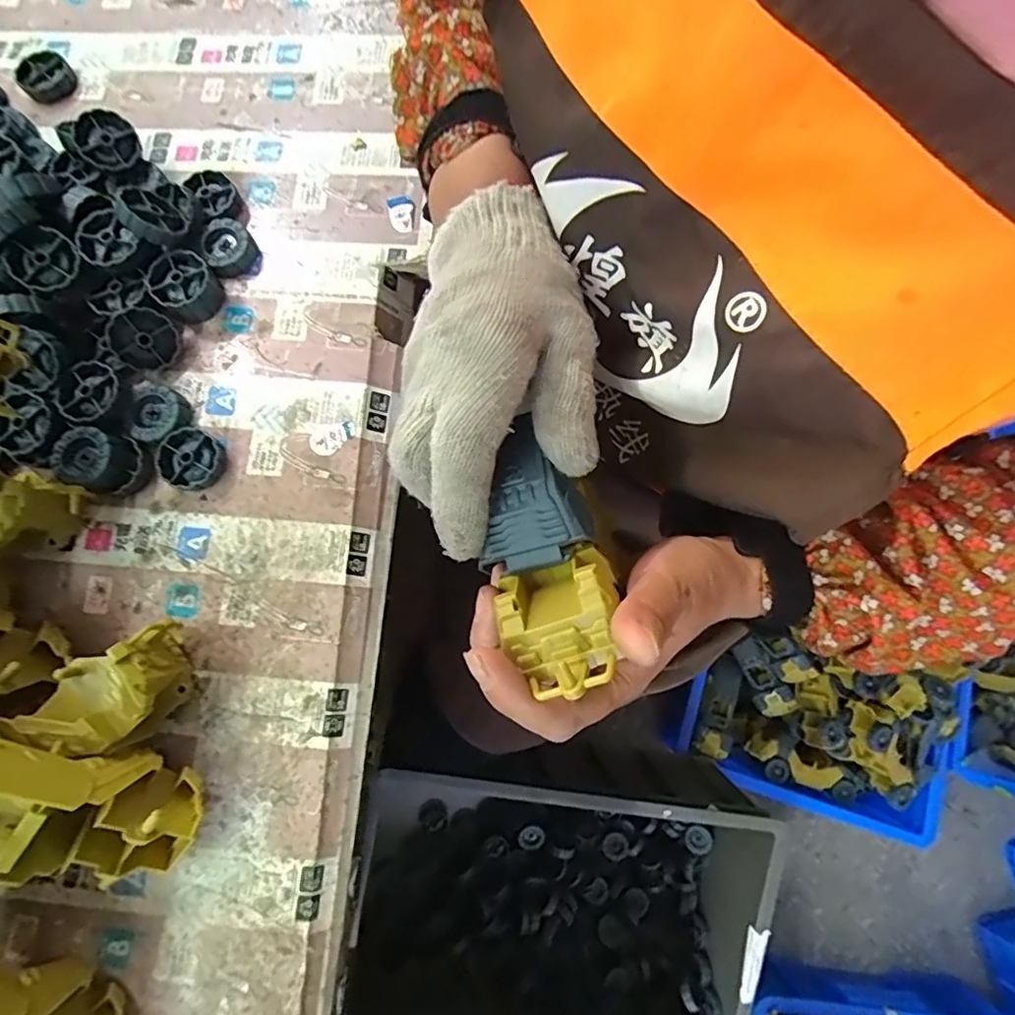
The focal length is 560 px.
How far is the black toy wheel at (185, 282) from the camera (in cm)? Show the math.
Edges: (158, 257), (213, 317)
Physical size: about 5.5 cm
Size in the image = sqrt((213 - 158)^2 + (317 - 257)^2) = 81 px
Distance = focal length * physical size / size in the image = 560 * 5.5 / 81 = 38.0 cm
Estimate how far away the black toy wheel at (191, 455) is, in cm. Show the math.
Edges: (155, 459), (227, 459)
Physical size: about 4.7 cm
Size in the image = 227 - 155 = 72 px
Distance = focal length * physical size / size in the image = 560 * 4.7 / 72 = 36.6 cm
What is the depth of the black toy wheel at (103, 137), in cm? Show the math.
Edges: (73, 141), (140, 141)
Physical size: about 4.7 cm
Size in the image = 140 - 73 = 67 px
Distance = focal length * physical size / size in the image = 560 * 4.7 / 67 = 39.3 cm
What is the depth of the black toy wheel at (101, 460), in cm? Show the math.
Edges: (53, 446), (151, 478)
Physical size: about 6.5 cm
Size in the image = sqrt((151 - 53)^2 + (478 - 446)^2) = 103 px
Distance = focal length * physical size / size in the image = 560 * 6.5 / 103 = 35.3 cm
